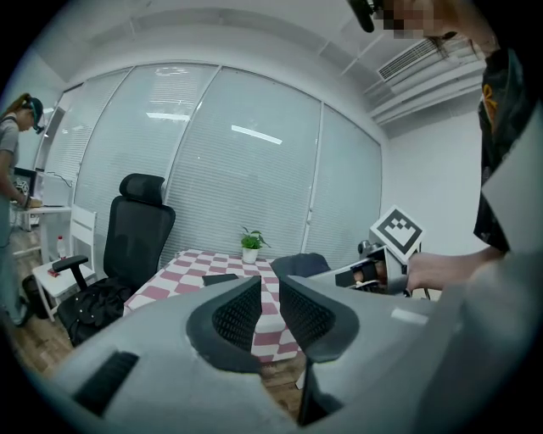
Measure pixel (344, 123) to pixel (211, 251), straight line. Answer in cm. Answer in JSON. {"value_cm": 187.6}
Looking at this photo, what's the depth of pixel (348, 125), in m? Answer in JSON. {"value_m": 1.215}
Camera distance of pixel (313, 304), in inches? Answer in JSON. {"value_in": 2.6}
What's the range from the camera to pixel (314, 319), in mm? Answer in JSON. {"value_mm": 64}
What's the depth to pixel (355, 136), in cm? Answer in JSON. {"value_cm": 124.4}
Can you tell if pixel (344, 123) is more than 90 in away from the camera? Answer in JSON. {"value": false}
